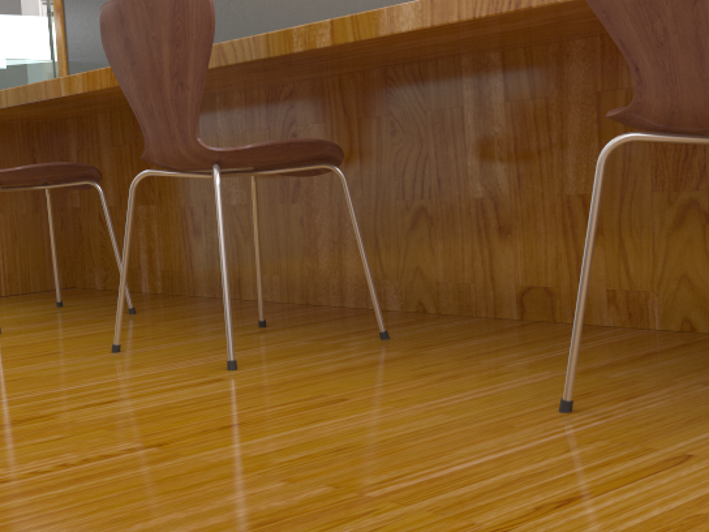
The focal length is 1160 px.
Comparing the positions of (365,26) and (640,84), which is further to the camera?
(365,26)

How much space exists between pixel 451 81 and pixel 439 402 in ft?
3.39

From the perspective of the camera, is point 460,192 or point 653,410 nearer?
point 653,410

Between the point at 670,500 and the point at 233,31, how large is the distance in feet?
7.56

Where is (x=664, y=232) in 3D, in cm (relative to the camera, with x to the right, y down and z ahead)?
(57, -6, 210)

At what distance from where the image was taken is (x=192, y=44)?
2.05 meters

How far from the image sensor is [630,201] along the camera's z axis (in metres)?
2.15

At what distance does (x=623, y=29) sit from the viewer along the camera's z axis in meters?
1.41

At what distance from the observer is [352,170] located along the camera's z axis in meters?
2.75

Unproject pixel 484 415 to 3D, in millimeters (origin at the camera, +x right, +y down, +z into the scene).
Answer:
(172, 197, 1528)

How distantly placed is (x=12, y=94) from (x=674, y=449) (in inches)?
90.1

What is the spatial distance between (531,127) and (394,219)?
18.4 inches

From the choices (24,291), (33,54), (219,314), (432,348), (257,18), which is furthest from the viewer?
(33,54)

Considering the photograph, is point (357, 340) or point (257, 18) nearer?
point (357, 340)

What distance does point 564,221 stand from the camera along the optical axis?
89.7 inches

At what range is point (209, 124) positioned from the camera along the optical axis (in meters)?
3.20

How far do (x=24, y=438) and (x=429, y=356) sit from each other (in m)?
0.72

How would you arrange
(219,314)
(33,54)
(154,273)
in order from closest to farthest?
(219,314), (154,273), (33,54)

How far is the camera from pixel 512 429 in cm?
144

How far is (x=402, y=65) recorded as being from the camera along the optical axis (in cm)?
256

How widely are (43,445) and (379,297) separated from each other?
4.21 ft

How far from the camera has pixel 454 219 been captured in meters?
2.51

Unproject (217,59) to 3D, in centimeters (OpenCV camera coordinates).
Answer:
(-28, -42, 235)
